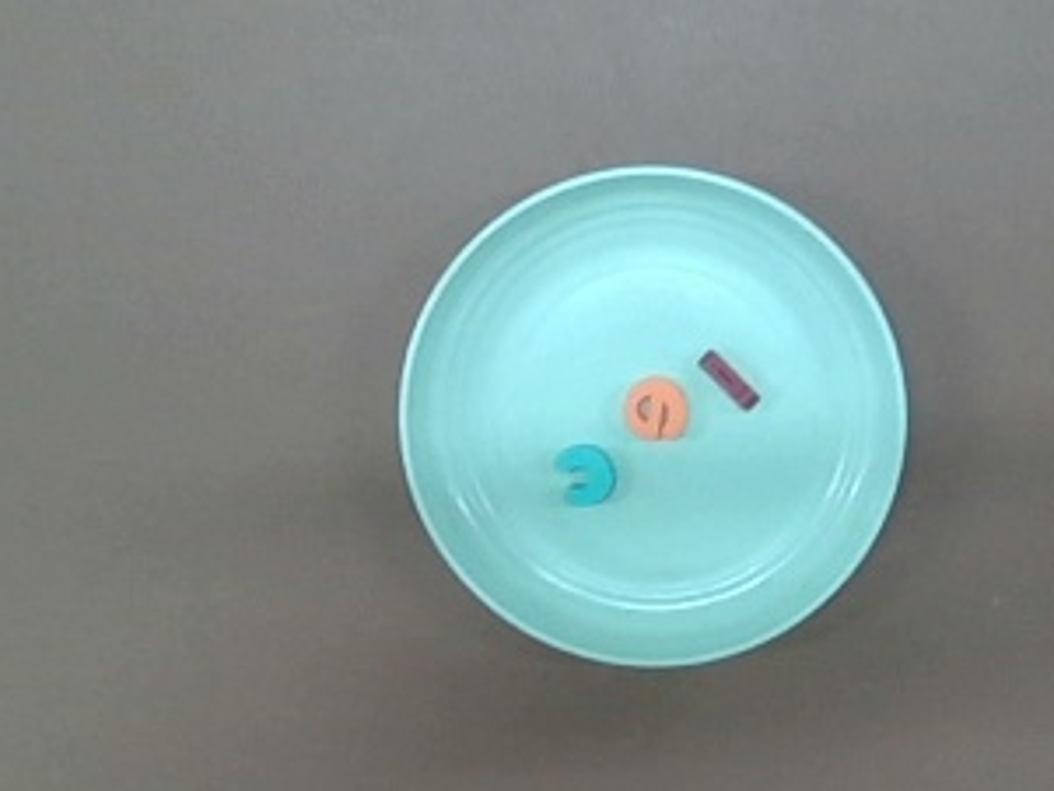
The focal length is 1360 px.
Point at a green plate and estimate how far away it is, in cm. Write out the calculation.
Pixel: (607, 278)
Edge pixels: (475, 238), (829, 592)
Span in pixels = sqrt((829 - 475)^2 + (592 - 238)^2) = 501 px
True span ≈ 19.7 cm
Distance from the camera = focal length * true span / span in pixels = 1360 * 19.7 / 501 = 53.5 cm
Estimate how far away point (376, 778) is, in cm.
59.4
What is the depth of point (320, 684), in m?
0.585
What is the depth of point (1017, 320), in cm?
54.6
